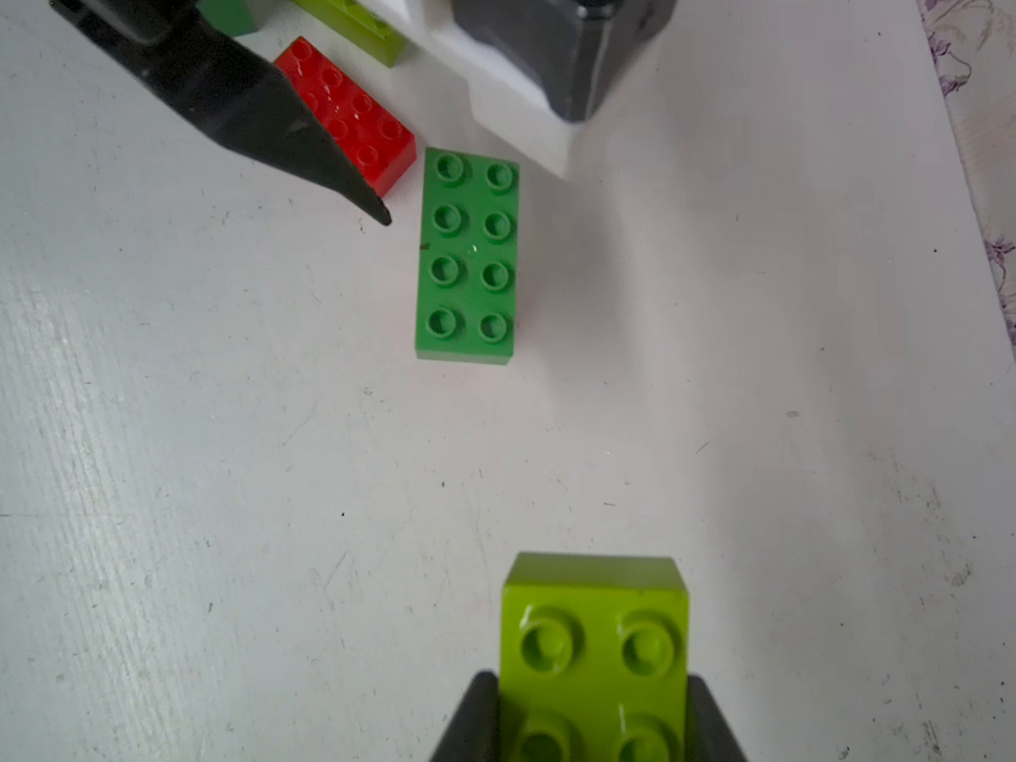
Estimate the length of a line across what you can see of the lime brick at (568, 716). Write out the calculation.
Physical size: about 2.8 cm
Endpoints: (499, 715), (684, 720)
Apparent size = sqrt((684 - 499)^2 + (720 - 715)^2) = 185 px
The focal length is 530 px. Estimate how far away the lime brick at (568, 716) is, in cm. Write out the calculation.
Depth = focal length * physical size / apparent size = 530 * 2.8 / 185 = 8.0 cm
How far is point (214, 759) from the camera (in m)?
0.23
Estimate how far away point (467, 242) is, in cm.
18.8
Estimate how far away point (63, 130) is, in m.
0.23
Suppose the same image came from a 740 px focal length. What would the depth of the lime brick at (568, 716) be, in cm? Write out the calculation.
Depth = focal length * physical size / apparent size = 740 * 2.8 / 185 = 11.2 cm
